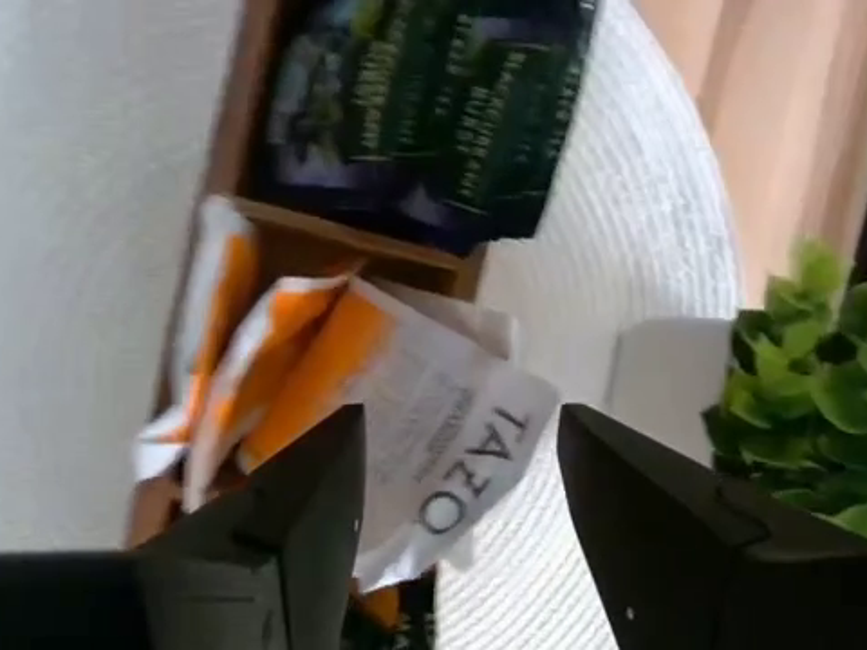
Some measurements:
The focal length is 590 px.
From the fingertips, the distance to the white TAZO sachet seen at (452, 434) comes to 2.9 cm.
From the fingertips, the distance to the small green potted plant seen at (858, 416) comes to 8.2 cm.
